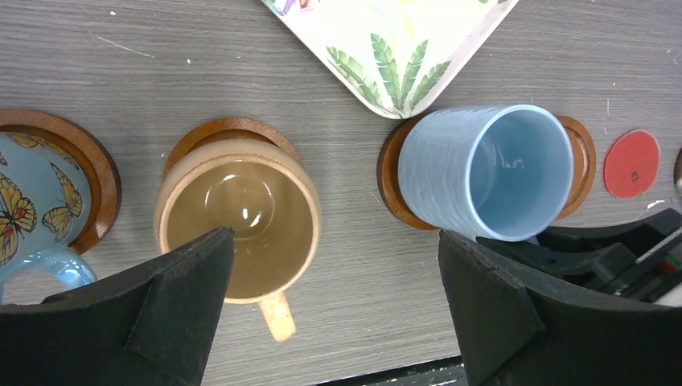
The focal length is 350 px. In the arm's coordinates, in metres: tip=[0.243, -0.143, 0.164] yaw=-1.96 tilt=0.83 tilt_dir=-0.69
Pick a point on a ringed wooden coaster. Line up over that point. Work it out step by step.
Ringed wooden coaster: pixel (31, 122)
Where the gripper would land: (306, 216)
Gap right in the image ≈ -0.167 m
Gap up in the image ≈ 0.059 m
Image right, in the arm's axes = (cos(yaw), sin(yaw)) = (cos(-1.96), sin(-1.96)) = (-0.379, -0.925)
Image up, in the arm's axes = (-sin(yaw), cos(yaw)) = (0.925, -0.379)
Move = gap right × image right + gap up × image up = -0.167 × (-0.379, -0.925) + 0.059 × (0.925, -0.379) = (0.118, 0.132) m
Goal = tip + move = (0.243, -0.143) + (0.118, 0.132) = (0.361, -0.011) m
Length of the move = √(0.118² + 0.132²) = 0.177 m
Lined up before the move (within 0.02 m)? 0.177 ≥ 0.02, so no
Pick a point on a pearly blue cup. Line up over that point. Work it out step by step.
Pearly blue cup: pixel (486, 157)
Where the gripper would land: (306, 216)
Gap right in the image ≈ 0.176 m
Gap up in the image ≈ 0.037 m
Image right, in the arm's axes = (cos(yaw), sin(yaw)) = (cos(-1.96), sin(-1.96)) = (-0.379, -0.925)
Image up, in the arm's axes = (-sin(yaw), cos(yaw)) = (0.925, -0.379)
Move = gap right × image right + gap up × image up = 0.176 × (-0.379, -0.925) + 0.037 × (0.925, -0.379) = (-0.032, -0.177) m
Goal = tip + move = (0.243, -0.143) + (-0.032, -0.177) = (0.211, -0.320) m
Length of the move = √((-0.032)² + (-0.177)²) = 0.180 m
Lined up before the move (within 0.02 m)? 0.180 ≥ 0.02, so no
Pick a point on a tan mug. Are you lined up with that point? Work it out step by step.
Tan mug: pixel (237, 184)
Where the gripper would land: (306, 216)
Gap right in the image ≈ -0.038 m
Gap up in the image ≈ 0.016 m
Image right, in the arm's axes = (cos(yaw), sin(yaw)) = (cos(-1.96), sin(-1.96)) = (-0.379, -0.925)
Image up, in the arm's axes = (-sin(yaw), cos(yaw)) = (0.925, -0.379)
Move = gap right × image right + gap up × image up = -0.038 × (-0.379, -0.925) + 0.016 × (0.925, -0.379) = (0.029, 0.029) m
Goal = tip + move = (0.243, -0.143) + (0.029, 0.029) = (0.272, -0.114) m
Length of the move = √(0.029² + 0.029²) = 0.041 m
Lined up (within 0.02 m)? 0.041 ≥ 0.02, so no
